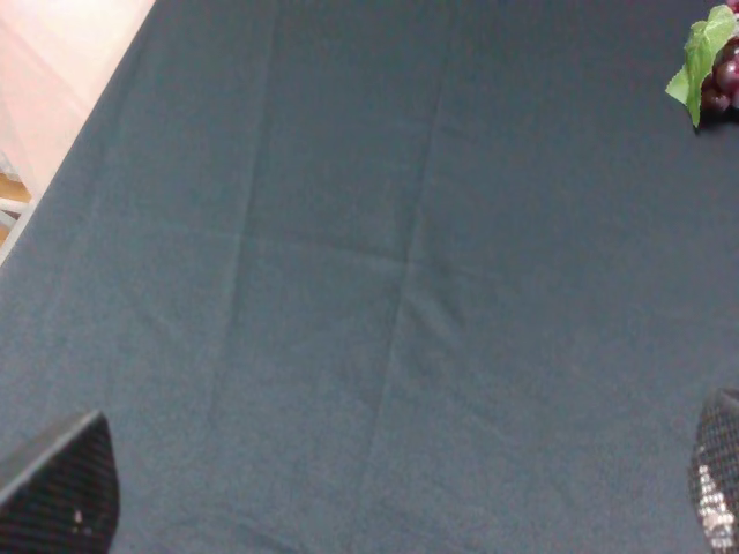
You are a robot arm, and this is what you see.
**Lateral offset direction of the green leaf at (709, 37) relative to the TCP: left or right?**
right

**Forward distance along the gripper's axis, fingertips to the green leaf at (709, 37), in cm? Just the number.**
38

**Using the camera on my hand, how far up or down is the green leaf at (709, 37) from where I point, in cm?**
4 up

